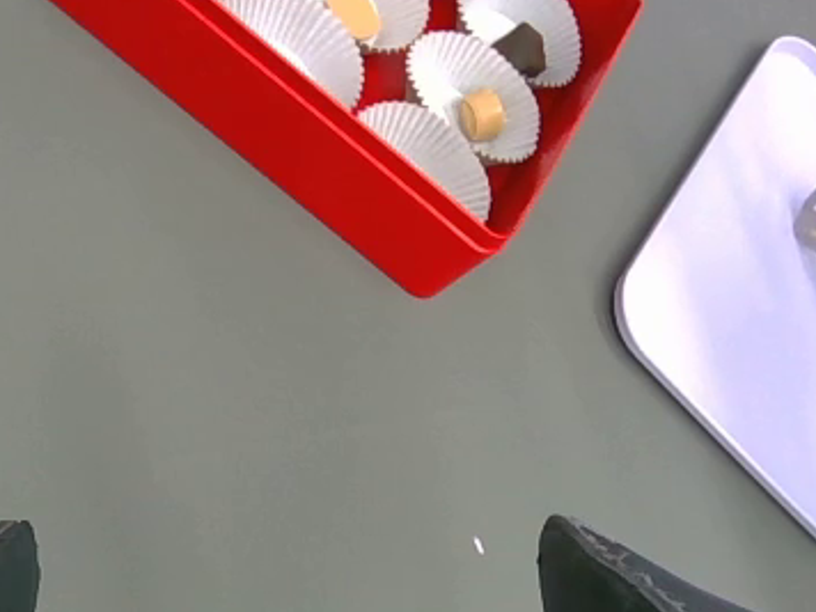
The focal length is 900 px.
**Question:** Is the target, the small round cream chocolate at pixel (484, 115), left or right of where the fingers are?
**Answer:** right

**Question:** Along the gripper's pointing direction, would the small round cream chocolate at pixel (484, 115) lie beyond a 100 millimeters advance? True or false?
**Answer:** true

